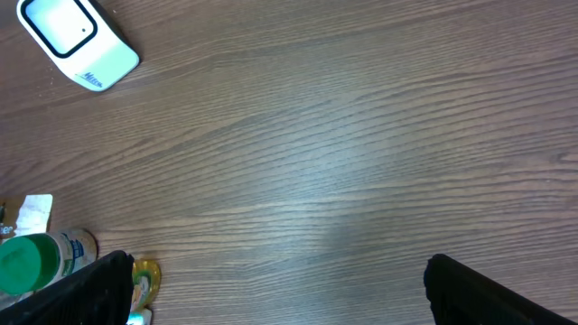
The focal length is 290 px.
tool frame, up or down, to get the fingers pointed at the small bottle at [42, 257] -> down
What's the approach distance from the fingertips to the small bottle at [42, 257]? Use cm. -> approximately 18.6 centimeters
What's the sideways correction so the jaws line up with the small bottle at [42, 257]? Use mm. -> 285 millimeters to the left
